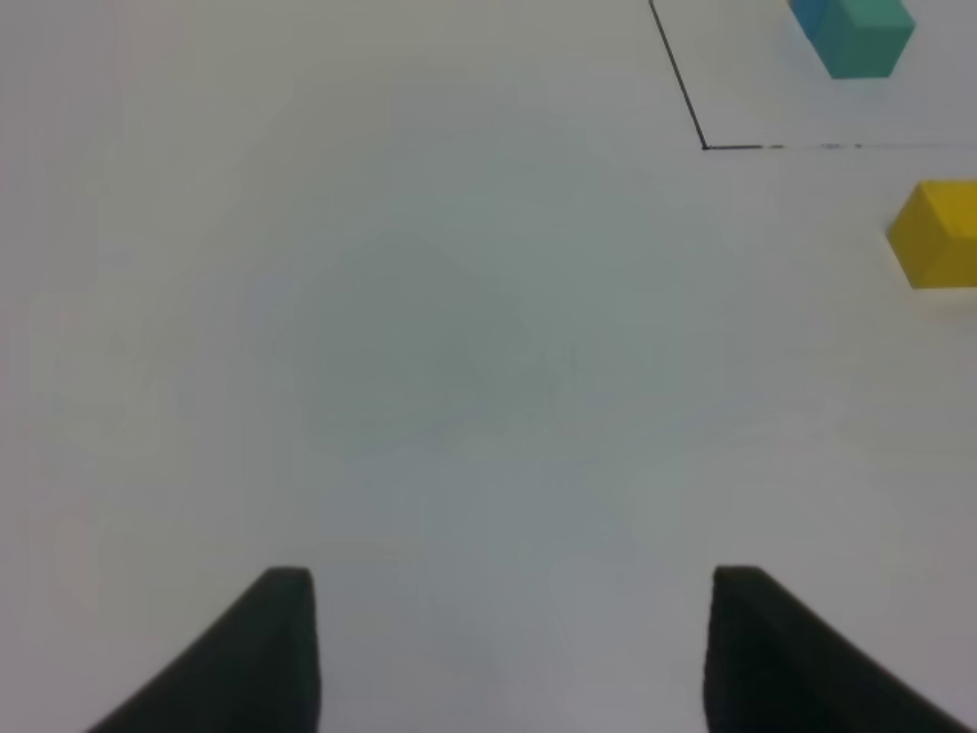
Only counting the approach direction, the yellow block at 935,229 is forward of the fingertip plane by 35.8 cm.
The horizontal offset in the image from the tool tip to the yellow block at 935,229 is 21.9 cm to the right.
